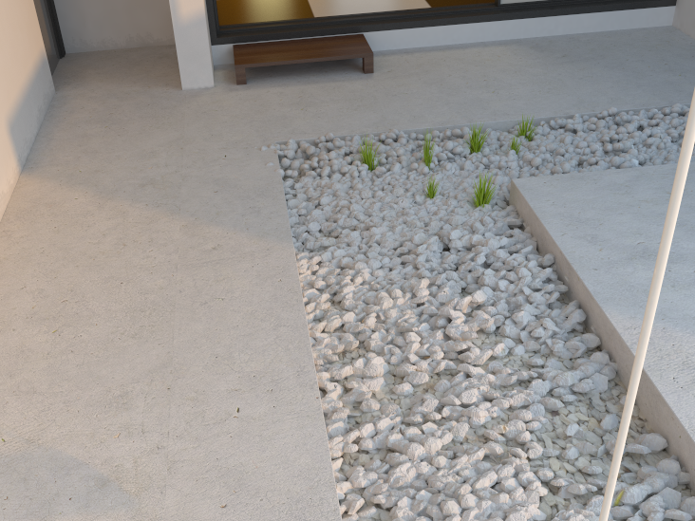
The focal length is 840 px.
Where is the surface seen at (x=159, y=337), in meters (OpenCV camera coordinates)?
(-0.56, 0.23, 2.47)

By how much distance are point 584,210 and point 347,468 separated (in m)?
1.39

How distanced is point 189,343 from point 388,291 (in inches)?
26.1

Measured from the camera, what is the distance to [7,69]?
3553 millimetres

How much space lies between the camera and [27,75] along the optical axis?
387cm

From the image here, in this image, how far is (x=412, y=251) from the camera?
9.51 ft

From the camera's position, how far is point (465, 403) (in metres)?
2.20

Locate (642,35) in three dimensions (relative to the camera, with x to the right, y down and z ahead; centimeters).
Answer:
(160, -121, 481)

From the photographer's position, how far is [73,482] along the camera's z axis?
195 cm

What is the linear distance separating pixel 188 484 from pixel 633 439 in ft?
3.66

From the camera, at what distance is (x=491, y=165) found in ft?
11.4

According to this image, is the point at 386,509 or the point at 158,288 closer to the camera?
the point at 386,509

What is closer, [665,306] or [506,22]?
[665,306]

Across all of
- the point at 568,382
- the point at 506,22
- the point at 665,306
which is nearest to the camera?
the point at 568,382

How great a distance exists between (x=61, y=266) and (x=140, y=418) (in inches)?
36.1

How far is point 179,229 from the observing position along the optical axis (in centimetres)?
306

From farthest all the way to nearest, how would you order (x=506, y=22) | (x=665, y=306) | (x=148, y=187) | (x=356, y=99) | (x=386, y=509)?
(x=506, y=22)
(x=356, y=99)
(x=148, y=187)
(x=665, y=306)
(x=386, y=509)

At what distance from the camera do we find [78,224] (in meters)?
3.12

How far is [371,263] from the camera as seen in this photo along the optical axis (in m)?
2.81

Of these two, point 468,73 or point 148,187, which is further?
point 468,73

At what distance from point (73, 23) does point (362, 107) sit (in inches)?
76.7

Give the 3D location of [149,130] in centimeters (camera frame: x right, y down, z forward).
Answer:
(-90, -59, 390)

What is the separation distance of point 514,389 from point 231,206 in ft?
4.61
